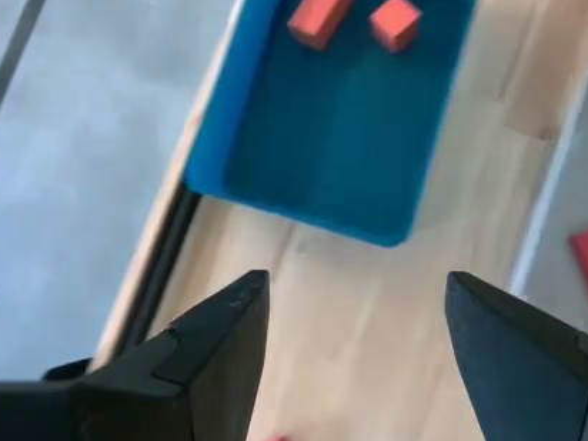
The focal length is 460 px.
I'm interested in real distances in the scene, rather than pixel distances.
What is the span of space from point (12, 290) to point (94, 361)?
4.182 ft

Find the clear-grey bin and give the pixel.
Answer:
[578, 154]

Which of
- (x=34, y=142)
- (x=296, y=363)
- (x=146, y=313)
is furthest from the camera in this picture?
(x=34, y=142)

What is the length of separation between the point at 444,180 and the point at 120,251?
123.4cm

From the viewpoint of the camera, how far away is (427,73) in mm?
399

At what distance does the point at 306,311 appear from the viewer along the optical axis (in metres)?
0.40

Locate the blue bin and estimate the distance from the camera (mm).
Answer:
(336, 124), 415 mm

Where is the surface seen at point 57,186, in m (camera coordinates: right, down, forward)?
(-0.749, -0.110, 1.515)

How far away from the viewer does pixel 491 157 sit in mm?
376

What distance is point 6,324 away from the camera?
1.50 m

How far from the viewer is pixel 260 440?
397 millimetres

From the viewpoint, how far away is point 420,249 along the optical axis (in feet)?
1.25

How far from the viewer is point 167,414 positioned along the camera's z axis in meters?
0.06

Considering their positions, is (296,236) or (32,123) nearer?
(296,236)

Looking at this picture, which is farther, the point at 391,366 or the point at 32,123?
the point at 32,123

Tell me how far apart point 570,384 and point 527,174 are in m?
0.35

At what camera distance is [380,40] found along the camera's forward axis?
1.357 ft

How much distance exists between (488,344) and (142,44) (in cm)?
162.8

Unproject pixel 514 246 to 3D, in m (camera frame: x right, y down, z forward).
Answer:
(0.179, 0.021, 0.363)
